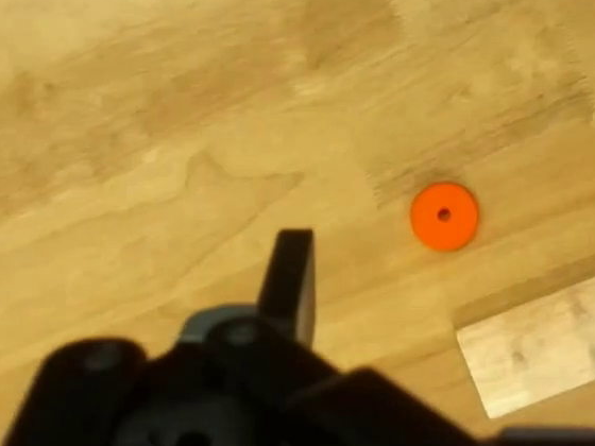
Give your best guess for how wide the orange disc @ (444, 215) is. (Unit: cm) That'd be about 3.8 centimetres.
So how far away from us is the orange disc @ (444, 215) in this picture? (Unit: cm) The orange disc @ (444, 215) sits about 43.9 centimetres away.
